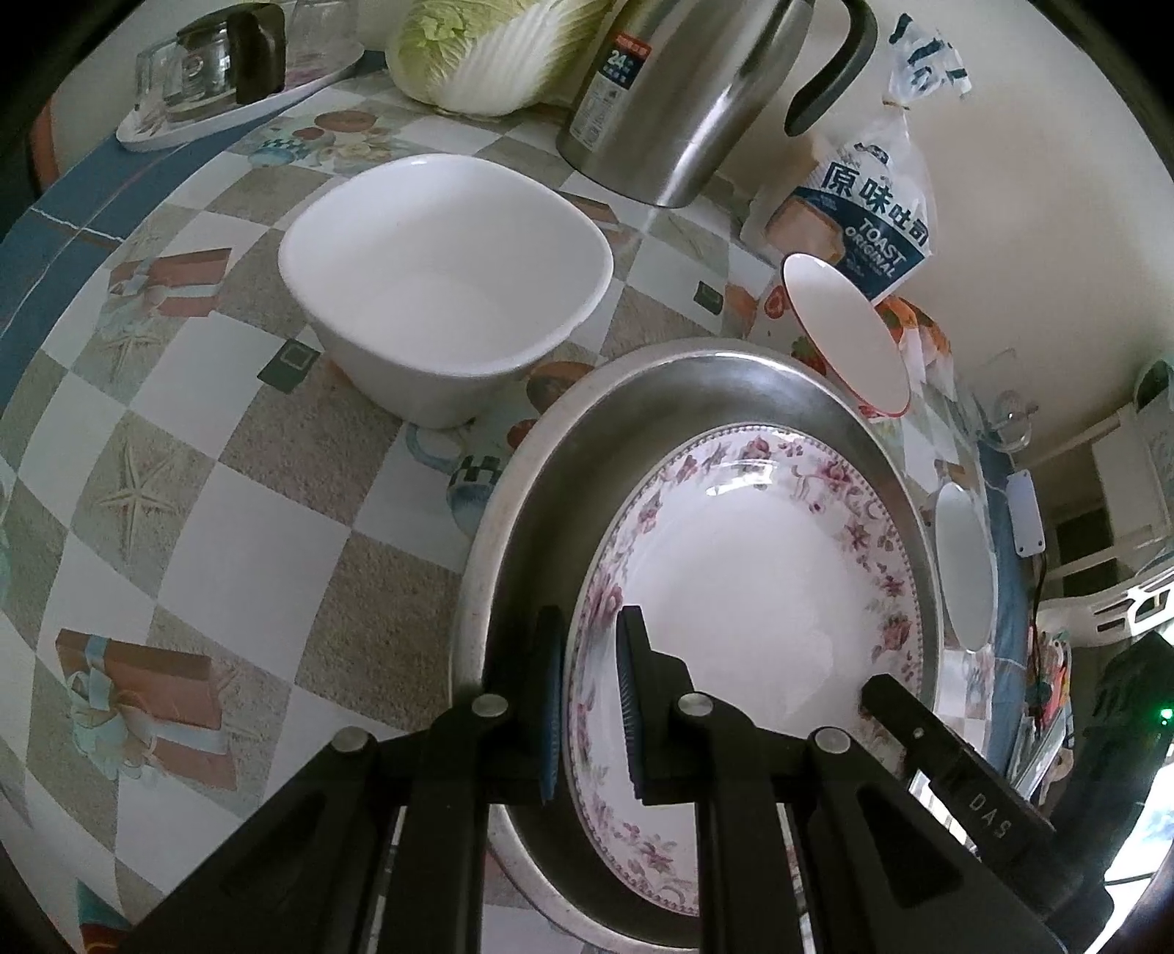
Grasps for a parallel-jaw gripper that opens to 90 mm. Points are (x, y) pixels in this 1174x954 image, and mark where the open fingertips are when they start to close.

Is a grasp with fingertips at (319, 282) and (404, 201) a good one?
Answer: No

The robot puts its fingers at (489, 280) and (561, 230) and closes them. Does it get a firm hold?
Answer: Yes

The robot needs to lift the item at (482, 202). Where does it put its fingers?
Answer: [[291, 399], [365, 324]]

